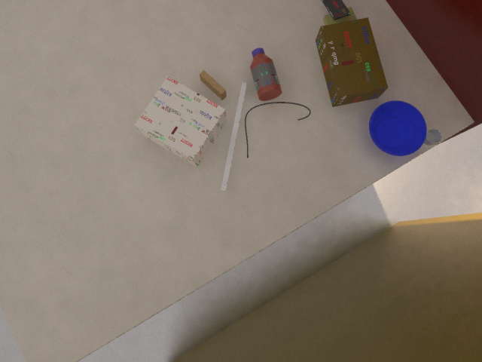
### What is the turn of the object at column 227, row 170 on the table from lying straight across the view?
Around 79°

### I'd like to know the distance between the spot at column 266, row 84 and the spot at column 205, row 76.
Around 14.7 centimeters

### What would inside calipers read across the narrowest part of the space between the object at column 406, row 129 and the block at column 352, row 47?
Around 2.6 centimeters

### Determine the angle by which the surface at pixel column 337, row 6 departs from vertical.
Around 75°

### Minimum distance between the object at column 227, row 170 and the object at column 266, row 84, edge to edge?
Around 1.9 centimeters

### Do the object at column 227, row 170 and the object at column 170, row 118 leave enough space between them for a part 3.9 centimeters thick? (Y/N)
N

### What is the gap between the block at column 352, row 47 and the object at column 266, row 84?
Around 11.8 centimeters

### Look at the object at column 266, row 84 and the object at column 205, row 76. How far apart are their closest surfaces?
Around 7.1 centimeters

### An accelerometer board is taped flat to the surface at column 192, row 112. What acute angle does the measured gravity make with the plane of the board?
Around 90°

